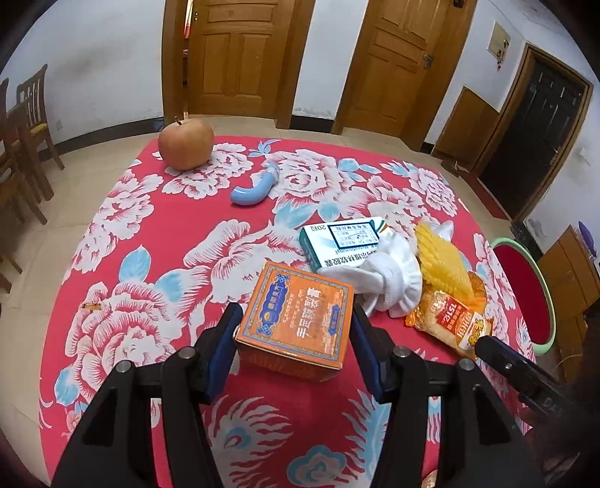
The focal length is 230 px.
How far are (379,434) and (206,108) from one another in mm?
2174

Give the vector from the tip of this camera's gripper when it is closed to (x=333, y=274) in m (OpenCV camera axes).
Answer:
(0.024, -0.018, 0.021)

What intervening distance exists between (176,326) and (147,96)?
6.033 ft

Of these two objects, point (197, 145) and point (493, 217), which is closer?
point (197, 145)

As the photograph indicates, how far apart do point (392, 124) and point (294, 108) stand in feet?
3.569

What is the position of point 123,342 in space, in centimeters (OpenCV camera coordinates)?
(-12.7, 6.9, 12.2)

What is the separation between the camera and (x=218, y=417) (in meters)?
0.110

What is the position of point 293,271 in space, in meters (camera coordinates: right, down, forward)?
(-0.002, 0.011, 0.114)

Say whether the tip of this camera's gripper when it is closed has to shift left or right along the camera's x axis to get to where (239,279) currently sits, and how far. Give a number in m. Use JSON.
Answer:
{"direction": "left", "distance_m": 0.045}

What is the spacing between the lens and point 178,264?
174 mm

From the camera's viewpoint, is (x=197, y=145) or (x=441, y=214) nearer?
(x=197, y=145)

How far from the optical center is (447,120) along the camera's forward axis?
1.669m

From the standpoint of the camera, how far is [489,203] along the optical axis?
1.714 meters

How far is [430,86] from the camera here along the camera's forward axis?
1486 millimetres

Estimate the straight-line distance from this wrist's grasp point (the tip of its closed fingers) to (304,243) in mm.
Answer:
79

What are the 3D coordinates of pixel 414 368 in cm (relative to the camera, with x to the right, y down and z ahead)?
(4.0, 4.1, 6.4)

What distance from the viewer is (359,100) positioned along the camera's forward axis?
1.704 m

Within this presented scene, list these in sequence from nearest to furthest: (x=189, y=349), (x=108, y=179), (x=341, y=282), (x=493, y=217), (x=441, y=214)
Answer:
(x=189, y=349) < (x=341, y=282) < (x=441, y=214) < (x=108, y=179) < (x=493, y=217)

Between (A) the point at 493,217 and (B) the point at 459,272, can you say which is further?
(A) the point at 493,217

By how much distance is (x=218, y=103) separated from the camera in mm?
1585

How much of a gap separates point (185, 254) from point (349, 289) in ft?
0.461

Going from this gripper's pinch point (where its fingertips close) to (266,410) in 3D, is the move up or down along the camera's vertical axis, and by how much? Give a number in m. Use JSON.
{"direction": "down", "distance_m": 0.068}

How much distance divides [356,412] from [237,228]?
0.183 m

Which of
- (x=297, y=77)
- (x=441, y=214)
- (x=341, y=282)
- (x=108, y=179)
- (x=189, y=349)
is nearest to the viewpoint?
(x=189, y=349)

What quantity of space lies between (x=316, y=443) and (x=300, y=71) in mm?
1802

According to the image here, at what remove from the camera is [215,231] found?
0.665 ft

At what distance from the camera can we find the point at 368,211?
0.257m
